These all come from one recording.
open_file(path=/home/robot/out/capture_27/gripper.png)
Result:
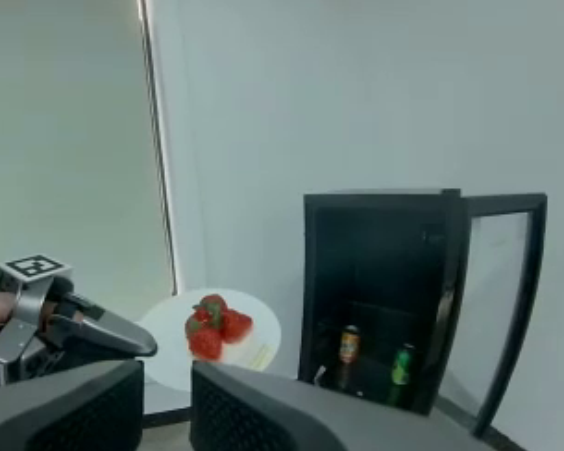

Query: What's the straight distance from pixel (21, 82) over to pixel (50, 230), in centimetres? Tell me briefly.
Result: Roughly 66.9 cm in a straight line.
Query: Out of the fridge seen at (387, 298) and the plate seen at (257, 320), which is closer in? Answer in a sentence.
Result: It looks like the plate is nearer.
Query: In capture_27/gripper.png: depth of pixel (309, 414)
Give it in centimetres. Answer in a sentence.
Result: It's roughly 7.4 cm from the lens.
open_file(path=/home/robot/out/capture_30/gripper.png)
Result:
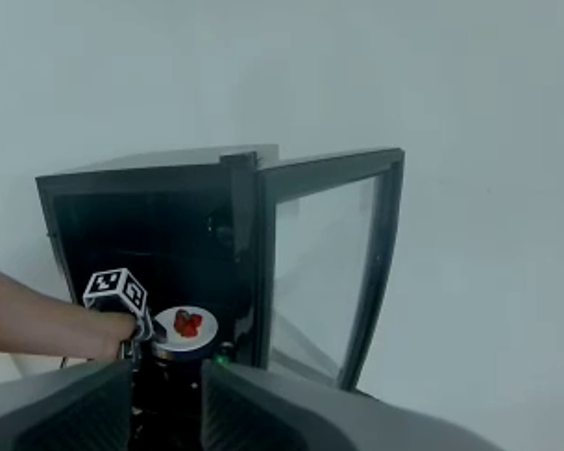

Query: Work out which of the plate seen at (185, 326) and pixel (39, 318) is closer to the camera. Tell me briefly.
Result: Looks like pixel (39, 318).
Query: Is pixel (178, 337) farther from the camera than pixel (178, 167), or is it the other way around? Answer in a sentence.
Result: Pixel (178, 337) is further away.
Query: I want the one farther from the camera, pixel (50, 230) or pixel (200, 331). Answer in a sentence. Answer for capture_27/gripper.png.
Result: The farther one is pixel (50, 230).
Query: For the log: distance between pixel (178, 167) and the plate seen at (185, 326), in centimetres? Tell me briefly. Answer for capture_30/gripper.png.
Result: roughly 39.4 cm
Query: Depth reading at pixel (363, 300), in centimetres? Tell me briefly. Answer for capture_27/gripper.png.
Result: Around 104.9 cm.
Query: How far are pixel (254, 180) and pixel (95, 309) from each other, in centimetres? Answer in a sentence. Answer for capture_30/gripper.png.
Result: My estimate is 31.7 cm.
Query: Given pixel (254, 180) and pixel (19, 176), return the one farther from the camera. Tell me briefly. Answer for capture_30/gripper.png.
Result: Pixel (19, 176).
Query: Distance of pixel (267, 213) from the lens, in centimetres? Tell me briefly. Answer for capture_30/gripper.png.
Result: 30.2 cm from the camera.
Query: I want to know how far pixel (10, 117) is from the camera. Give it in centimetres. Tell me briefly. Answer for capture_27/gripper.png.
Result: Estimated at 73.0 cm.
